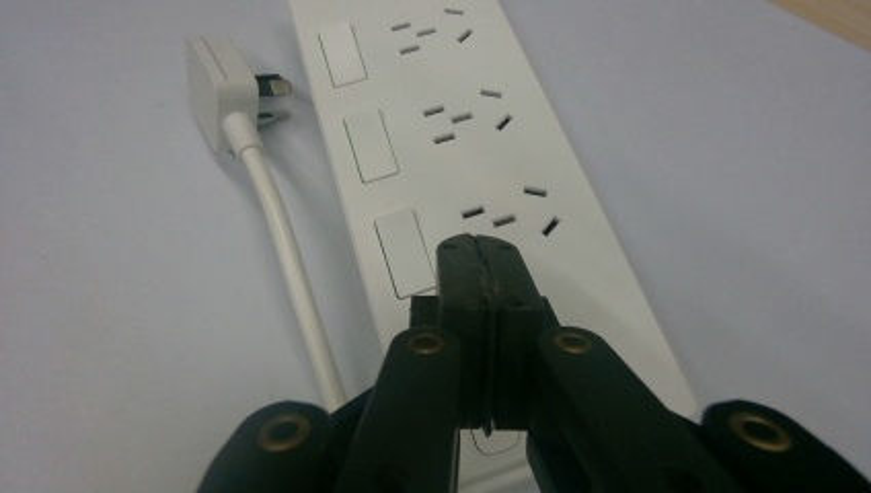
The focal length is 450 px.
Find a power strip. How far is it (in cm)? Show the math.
Pixel: (452, 157)
Opposite edges: (362, 268), (578, 163)
Size in pixels = sqrt((578 - 362)^2 + (268 - 163)^2) = 240 px
Real size: about 8.5 cm
Depth = focal length * real size / size in pixels = 450 * 8.5 / 240 = 15.9 cm
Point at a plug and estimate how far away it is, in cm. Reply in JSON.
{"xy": [229, 89], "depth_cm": 16.5}
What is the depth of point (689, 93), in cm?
19.7
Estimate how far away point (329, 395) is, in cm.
14.2
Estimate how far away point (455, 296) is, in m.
0.080
